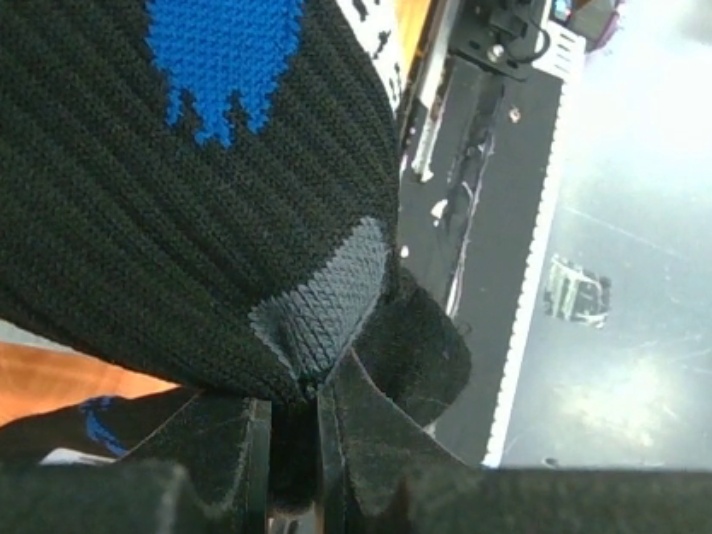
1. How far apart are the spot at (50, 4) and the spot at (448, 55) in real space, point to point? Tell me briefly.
I'd say 52.3 cm.
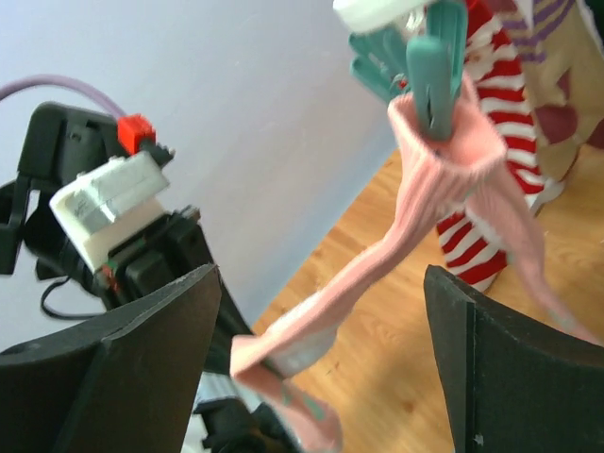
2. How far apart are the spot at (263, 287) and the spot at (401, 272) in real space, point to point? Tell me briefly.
I'd say 31.1 cm.
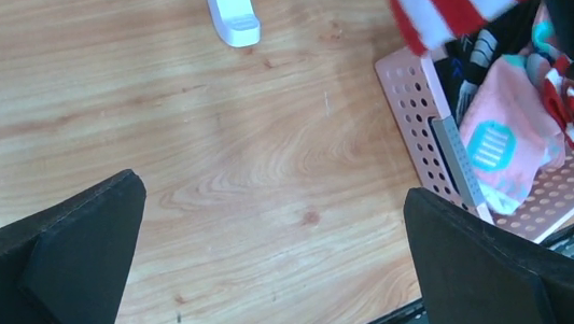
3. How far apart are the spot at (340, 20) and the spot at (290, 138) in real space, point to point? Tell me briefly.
I'd say 12.1 cm.
